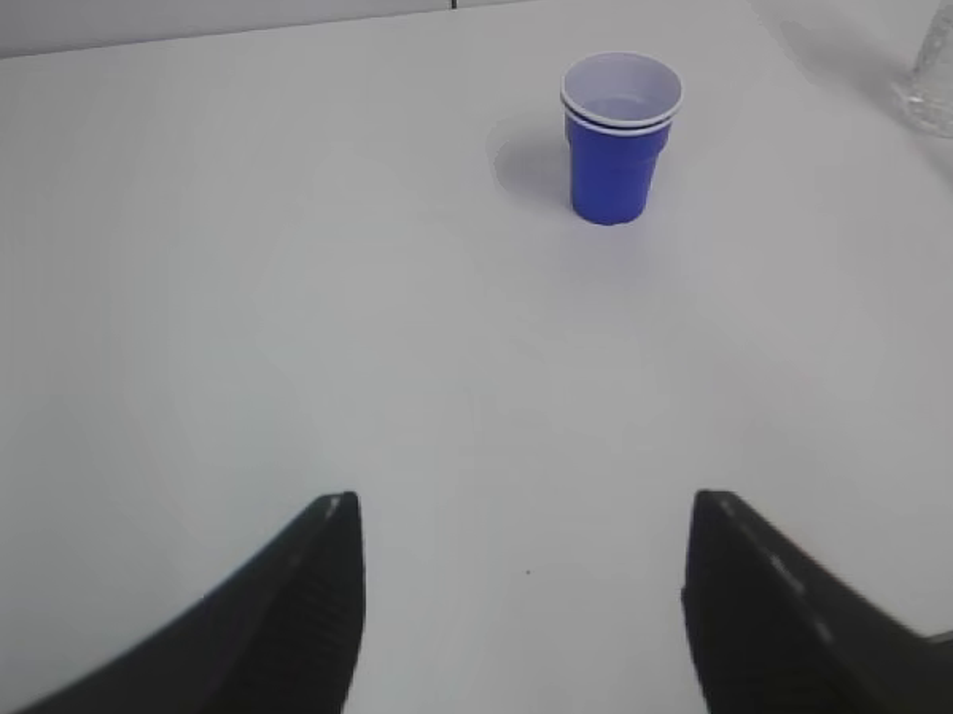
The range from the camera to the cup located at (x=618, y=148) is 445 millimetres.
Lining up the fingers on the cup located at (x=618, y=148) means moving them 57 millimetres right and 16 millimetres up.
